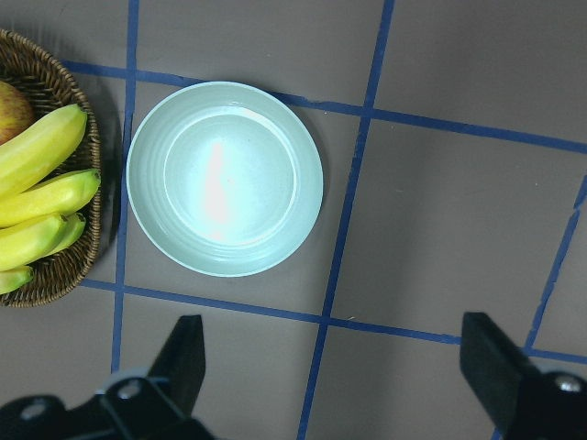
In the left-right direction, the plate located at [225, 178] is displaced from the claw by 9.7 cm left.
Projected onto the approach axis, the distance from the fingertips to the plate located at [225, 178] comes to 29.5 cm.
